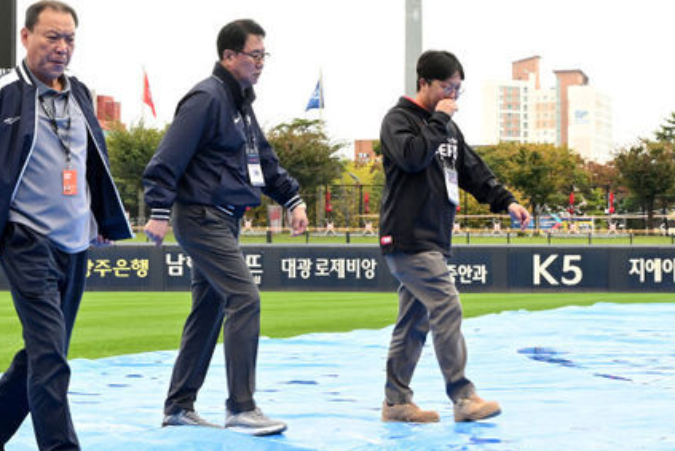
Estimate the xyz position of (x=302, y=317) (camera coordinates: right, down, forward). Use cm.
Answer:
(-49, 127, 1789)

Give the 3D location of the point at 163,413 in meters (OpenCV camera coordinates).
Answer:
(-0.94, 1.02, 6.94)

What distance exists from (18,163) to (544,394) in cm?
449

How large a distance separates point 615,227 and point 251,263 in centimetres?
4771

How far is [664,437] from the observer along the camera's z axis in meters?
6.63

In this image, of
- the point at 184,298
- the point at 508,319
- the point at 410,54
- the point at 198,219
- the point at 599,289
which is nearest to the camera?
the point at 198,219

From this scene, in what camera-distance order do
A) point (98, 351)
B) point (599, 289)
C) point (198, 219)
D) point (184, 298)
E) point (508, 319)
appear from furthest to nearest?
point (599, 289), point (184, 298), point (508, 319), point (98, 351), point (198, 219)

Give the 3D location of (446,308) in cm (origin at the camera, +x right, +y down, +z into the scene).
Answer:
(54, 42, 668)

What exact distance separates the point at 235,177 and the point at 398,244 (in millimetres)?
980

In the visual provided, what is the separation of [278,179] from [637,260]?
914 inches

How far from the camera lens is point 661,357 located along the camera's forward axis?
1100cm

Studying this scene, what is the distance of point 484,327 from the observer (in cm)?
1380

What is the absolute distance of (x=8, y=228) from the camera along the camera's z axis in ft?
16.2

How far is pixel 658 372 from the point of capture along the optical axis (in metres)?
9.84

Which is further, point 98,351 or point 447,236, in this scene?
point 98,351

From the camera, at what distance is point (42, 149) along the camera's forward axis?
16.5ft

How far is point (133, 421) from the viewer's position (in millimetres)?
6875

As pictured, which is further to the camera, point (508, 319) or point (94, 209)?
point (508, 319)

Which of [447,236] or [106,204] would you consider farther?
[447,236]

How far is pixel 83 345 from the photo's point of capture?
41.9 feet

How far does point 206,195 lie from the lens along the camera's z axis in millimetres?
6235

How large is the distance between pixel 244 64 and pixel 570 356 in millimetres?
5541

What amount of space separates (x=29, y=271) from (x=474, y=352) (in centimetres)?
669
